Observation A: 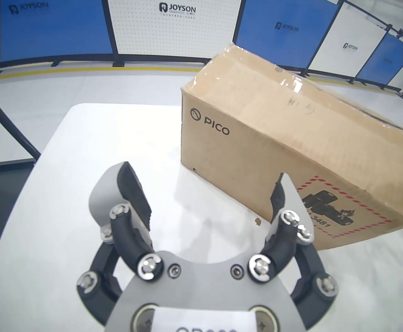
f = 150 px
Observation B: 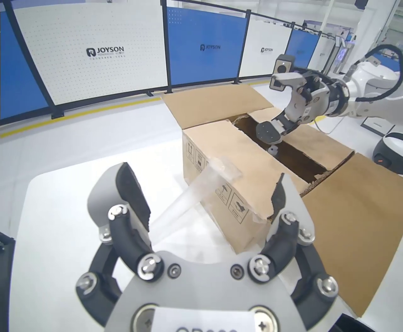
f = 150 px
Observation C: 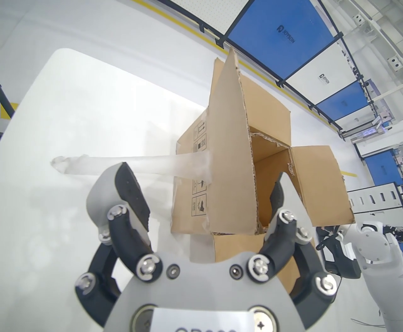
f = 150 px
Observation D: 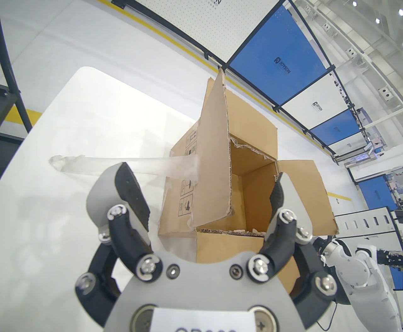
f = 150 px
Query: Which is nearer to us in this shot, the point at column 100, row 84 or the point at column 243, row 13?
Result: point at column 100, row 84
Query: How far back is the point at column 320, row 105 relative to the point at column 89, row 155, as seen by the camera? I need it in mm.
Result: 2630
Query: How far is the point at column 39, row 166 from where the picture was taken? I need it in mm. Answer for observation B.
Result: 1168
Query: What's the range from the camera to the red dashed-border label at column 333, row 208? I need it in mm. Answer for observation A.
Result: 173
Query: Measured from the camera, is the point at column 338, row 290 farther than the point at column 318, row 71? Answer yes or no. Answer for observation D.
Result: No.
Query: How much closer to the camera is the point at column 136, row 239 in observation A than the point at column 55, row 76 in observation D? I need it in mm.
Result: 827
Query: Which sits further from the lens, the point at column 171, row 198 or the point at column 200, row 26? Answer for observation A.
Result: point at column 200, row 26
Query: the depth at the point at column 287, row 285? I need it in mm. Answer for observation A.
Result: 219
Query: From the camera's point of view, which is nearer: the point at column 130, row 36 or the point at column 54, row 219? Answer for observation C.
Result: point at column 54, row 219
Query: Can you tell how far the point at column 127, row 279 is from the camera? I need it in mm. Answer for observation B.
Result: 257
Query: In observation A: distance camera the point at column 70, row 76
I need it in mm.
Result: 1528
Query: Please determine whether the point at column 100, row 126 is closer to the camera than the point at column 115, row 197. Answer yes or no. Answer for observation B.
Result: No.
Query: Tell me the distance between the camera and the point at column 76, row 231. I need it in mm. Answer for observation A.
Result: 223
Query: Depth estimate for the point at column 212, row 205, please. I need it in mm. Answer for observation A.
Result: 280
